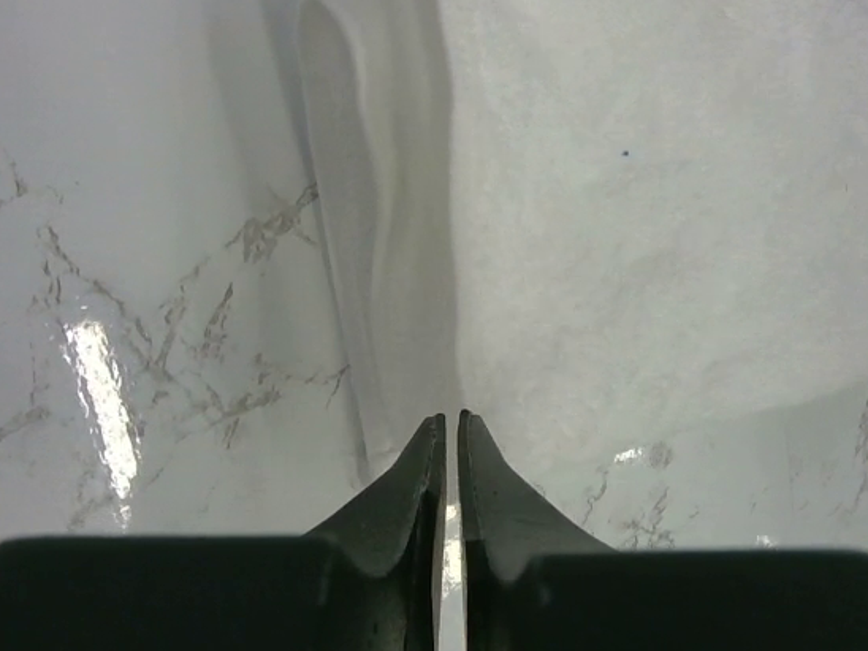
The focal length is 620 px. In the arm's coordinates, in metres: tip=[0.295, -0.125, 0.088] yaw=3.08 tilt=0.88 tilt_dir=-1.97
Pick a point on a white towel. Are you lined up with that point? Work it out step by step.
White towel: pixel (681, 224)
Where the gripper would land if lowered vertically: (371, 393)
Error right in the image: about 0.127 m
Error up in the image: about 0.065 m
Image right, in the arm's axes = (cos(yaw), sin(yaw)) = (cos(3.08), sin(3.08)) = (-0.998, 0.062)
Image up, in the arm's axes = (-sin(yaw), cos(yaw)) = (-0.062, -0.998)
Move = error right * image right + error up * image up = 0.127 * (-0.998, 0.062) + 0.065 * (-0.062, -0.998) = (-0.131, -0.057) m
Goal = tip + move = (0.295, -0.125) + (-0.131, -0.057) = (0.164, -0.182) m
Length of the move = sqrt((-0.131)^2 + (-0.057)^2) = 0.143 m
Lined up (within 0.02 m)? 0.143 >= 0.02, so no
